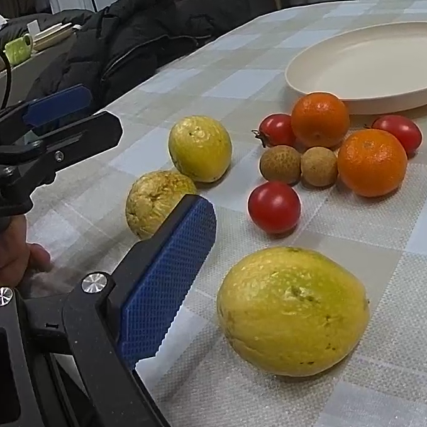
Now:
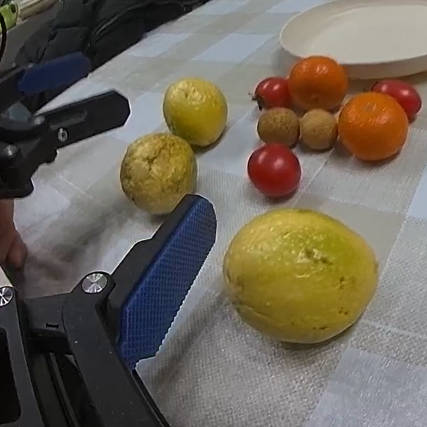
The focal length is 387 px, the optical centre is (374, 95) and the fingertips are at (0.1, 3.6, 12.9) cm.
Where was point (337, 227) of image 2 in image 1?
[328, 266]
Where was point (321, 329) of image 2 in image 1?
[309, 364]
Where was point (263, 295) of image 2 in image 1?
[253, 330]
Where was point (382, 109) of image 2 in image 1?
[380, 145]
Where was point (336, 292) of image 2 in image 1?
[323, 329]
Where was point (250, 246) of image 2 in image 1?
[241, 283]
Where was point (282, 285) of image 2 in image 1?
[270, 321]
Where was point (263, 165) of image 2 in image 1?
[263, 202]
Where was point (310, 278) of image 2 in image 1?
[296, 315]
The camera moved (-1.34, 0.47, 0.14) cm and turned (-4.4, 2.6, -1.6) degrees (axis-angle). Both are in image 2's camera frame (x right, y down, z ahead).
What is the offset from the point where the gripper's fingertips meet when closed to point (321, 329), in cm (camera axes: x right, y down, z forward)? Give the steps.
Same point in image 1: (309, 364)
Lens distortion: too large to triangulate
Estimated depth: about 12.9 cm
Right of the camera: about -2.0 cm
Down from the camera: about 9.1 cm
Offset = (right, down, depth) - fingertips = (-2.0, 9.1, 12.9) - (0.1, 3.6, 12.9) = (-2.1, 5.5, 0.0) cm
Would closing now pinch that exact spot? no
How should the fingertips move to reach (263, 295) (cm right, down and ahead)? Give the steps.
Same point in image 1: (253, 330)
Lens distortion: too large to triangulate
Estimated depth: about 12.3 cm
Right of the camera: about -4.0 cm
Down from the camera: about 7.3 cm
Offset = (right, down, depth) - fingertips = (-4.0, 7.3, 12.3) - (0.1, 3.6, 12.9) = (-4.1, 3.7, -0.6) cm
Would closing now pinch that exact spot? no
